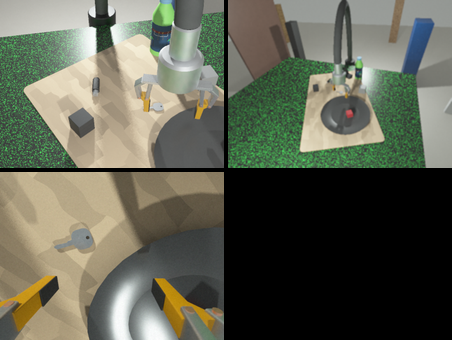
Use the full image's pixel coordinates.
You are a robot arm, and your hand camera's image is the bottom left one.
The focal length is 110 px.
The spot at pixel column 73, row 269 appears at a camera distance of 138 millimetres.
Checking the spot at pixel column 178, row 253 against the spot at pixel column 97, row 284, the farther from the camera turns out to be the spot at pixel column 97, row 284.
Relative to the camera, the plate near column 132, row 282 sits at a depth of 128 millimetres.
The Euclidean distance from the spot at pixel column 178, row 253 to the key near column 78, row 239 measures 109 millimetres.
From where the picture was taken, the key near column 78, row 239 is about 123 millimetres away.
